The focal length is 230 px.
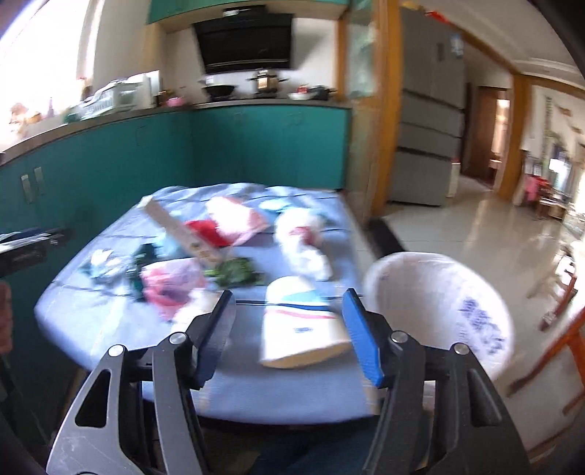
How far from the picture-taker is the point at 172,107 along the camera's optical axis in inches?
47.15

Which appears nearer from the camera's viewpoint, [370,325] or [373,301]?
[370,325]

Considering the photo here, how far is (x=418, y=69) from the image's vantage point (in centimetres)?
116.3

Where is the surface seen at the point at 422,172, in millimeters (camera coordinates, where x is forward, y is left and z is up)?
(1639, -1136, 557)

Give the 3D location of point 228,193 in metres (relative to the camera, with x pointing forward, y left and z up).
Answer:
(0.569, 0.161, 0.117)

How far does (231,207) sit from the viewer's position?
0.38 meters

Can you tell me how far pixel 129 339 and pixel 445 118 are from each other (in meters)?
2.20

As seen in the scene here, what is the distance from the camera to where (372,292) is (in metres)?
0.30

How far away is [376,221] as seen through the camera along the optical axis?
1.48 m

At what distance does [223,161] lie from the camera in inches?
69.07

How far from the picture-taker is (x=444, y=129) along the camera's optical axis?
141.3cm

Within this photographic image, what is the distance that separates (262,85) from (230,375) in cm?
202.4

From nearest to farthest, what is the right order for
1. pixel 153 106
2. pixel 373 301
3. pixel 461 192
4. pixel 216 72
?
pixel 373 301, pixel 153 106, pixel 216 72, pixel 461 192

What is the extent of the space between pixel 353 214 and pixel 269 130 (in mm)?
916

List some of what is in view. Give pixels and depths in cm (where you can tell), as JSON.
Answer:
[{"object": "white-lined trash bin", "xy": [438, 303], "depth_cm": 38.4}, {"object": "wooden chair", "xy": [576, 338]}, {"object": "paper cup", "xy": [299, 325], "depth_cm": 20.2}]

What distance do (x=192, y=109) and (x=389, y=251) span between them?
70.38 inches

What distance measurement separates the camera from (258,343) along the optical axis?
0.737ft

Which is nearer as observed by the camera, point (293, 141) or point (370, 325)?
point (370, 325)
